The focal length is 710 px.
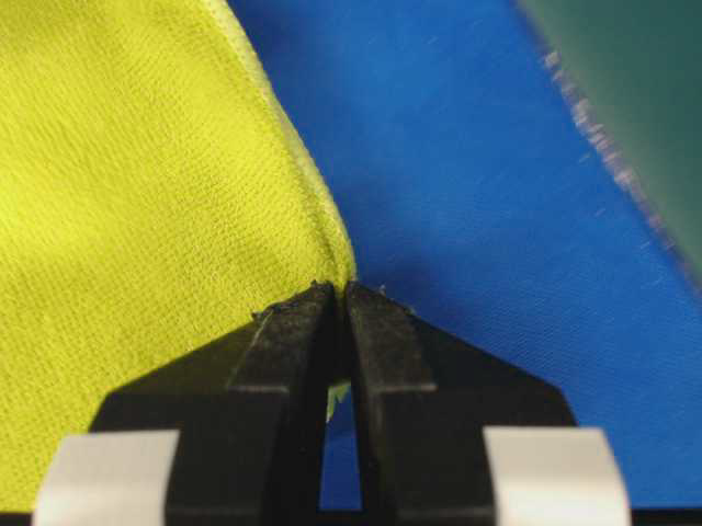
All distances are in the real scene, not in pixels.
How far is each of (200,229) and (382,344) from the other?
82 millimetres

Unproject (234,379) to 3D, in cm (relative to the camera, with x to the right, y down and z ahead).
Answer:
(-1.4, 1.4, 9.2)

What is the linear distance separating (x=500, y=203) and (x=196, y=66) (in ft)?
0.331

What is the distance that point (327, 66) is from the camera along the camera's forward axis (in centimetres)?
23.3

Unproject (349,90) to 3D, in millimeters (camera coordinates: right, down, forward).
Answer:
(1, -60, 232)

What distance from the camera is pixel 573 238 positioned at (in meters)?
0.221

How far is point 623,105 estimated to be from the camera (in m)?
0.233

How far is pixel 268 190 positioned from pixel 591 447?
0.361 ft

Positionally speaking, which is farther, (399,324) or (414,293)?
(414,293)

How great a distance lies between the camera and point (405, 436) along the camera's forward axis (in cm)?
8.0

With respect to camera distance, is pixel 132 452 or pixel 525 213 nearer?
pixel 132 452

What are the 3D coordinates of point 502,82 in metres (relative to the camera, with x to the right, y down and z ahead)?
(0.051, -0.062, 0.233)

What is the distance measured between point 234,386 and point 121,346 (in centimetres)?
9.2

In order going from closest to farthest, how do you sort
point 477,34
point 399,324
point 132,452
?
point 132,452 → point 399,324 → point 477,34

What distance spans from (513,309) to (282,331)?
116 millimetres

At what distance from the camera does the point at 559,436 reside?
0.079m

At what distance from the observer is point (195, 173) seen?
17.9 centimetres

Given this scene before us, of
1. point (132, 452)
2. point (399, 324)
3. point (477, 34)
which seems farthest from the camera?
point (477, 34)

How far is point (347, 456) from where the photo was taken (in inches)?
7.71

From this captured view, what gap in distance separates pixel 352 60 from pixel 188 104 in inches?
2.84

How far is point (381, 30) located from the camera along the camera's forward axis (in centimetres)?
23.8

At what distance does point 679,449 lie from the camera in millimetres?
198

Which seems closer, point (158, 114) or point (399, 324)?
point (399, 324)
